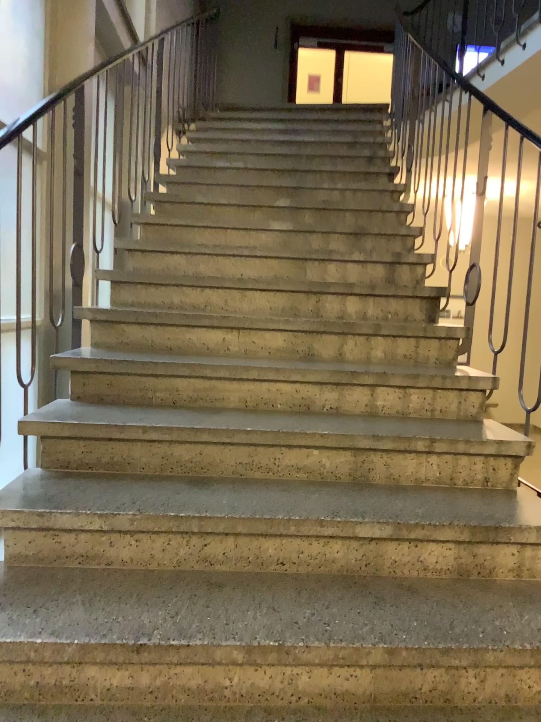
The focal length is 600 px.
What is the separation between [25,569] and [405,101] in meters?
3.61

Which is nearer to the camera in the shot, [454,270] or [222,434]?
[222,434]

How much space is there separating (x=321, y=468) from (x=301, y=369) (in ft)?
1.55

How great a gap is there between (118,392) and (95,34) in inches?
83.4

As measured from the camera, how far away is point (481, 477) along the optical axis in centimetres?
193

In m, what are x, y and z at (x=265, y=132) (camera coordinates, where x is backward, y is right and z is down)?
(-4.87, -0.04, -1.79)

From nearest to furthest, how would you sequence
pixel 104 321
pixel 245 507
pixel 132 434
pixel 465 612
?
pixel 465 612 → pixel 245 507 → pixel 132 434 → pixel 104 321

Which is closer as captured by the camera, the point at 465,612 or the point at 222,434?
the point at 465,612

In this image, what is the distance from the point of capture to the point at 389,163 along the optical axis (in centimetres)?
424

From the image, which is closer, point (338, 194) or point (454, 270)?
point (454, 270)

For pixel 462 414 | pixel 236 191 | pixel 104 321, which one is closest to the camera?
pixel 462 414

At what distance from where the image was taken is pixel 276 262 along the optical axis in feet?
9.69

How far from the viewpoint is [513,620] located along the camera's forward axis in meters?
1.42

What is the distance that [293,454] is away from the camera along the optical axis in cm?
191

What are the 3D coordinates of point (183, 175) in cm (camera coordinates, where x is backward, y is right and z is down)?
(-404, -58, -120)

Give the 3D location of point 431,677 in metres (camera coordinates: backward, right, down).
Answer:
(-1.35, 0.36, 0.73)

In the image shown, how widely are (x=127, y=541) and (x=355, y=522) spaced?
0.61 metres

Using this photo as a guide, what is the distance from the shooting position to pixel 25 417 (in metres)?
1.91

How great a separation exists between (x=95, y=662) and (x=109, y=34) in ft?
10.1

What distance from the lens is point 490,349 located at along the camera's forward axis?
2297 millimetres

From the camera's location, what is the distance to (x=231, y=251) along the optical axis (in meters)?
3.03

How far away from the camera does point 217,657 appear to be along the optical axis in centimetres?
128

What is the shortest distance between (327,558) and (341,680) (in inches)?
12.9
